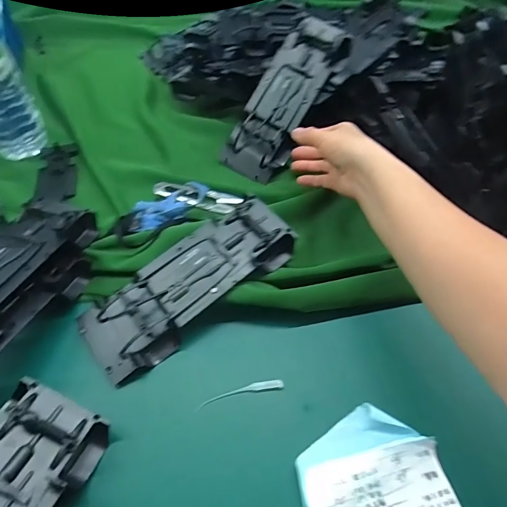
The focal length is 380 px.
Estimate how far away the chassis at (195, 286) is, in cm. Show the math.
Edges: (96, 360), (280, 217)
Physical span ≈ 20.4 cm
Span in pixels = √((280 − 96)² + (360 − 217)²) = 233 px
Distance = focal length × physical span / span in pixels = 380 × 20.4 / 233 = 33.3 cm
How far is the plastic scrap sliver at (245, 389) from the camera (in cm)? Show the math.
Edges: (202, 403), (284, 384)
Physical span ≈ 6.6 cm
Span in pixels = √((284 − 202)² + (403 − 384)²) = 84 px
Distance = focal length × physical span / span in pixels = 380 × 6.6 / 84 = 29.9 cm
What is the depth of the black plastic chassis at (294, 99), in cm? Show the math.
Edges: (328, 22), (243, 175)
Physical span ≈ 20.7 cm
Span in pixels = √((328 − 243)² + (175 − 22)²) = 175 px
Distance = focal length × physical span / span in pixels = 380 × 20.7 / 175 = 44.9 cm
